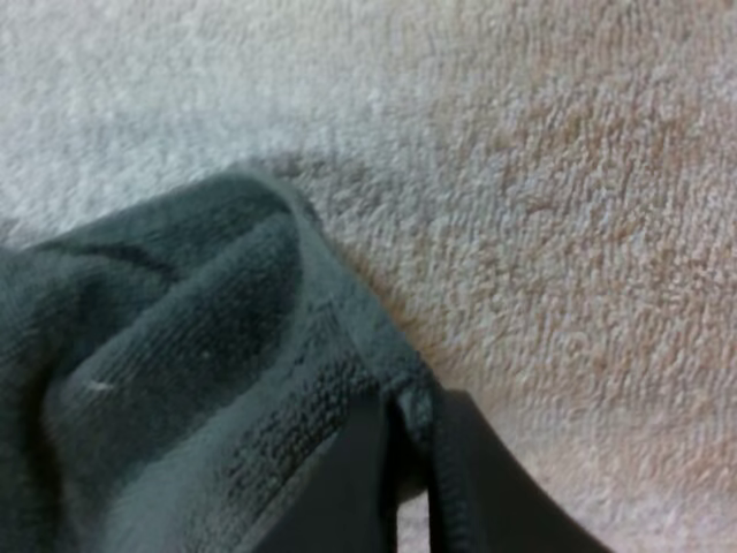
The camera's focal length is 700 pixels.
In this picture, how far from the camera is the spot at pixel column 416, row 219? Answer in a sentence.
The spot at pixel column 416, row 219 lies at roughly 21.6 cm from the camera.
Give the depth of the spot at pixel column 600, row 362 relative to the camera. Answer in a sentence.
Along the camera's viewing axis, the spot at pixel column 600, row 362 is 20.4 cm out.
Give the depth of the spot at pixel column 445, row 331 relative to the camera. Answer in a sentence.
In this image, the depth of the spot at pixel column 445, row 331 is roughly 21.2 cm.
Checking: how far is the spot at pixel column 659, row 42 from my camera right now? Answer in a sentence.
The estimated depth of the spot at pixel column 659, row 42 from the camera is 20.8 cm.
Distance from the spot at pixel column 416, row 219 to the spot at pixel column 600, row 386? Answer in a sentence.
The 3D distance between the spot at pixel column 600, row 386 and the spot at pixel column 416, row 219 comes to 7.3 cm.
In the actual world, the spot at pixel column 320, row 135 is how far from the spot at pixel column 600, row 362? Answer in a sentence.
The distance of the spot at pixel column 320, row 135 from the spot at pixel column 600, row 362 is about 11.0 cm.
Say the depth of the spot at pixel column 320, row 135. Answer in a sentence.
From the lens, the spot at pixel column 320, row 135 is about 22.3 cm away.
